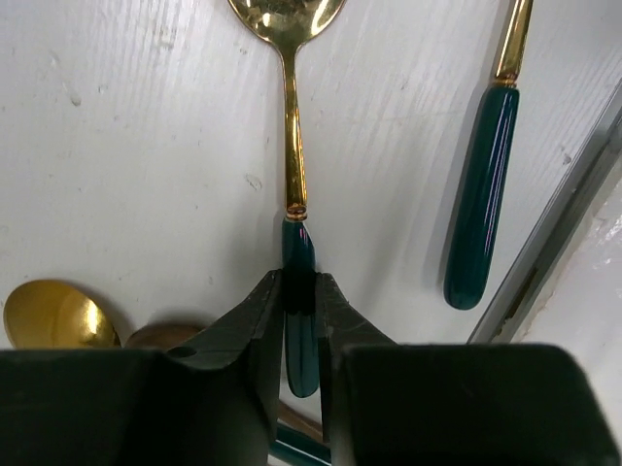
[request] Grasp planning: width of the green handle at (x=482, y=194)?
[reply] 13 mm
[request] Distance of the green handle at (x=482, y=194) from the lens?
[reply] 135 mm
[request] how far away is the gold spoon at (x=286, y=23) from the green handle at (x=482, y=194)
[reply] 86 mm
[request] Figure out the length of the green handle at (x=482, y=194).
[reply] 82 mm
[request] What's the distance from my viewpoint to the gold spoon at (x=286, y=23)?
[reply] 112 mm
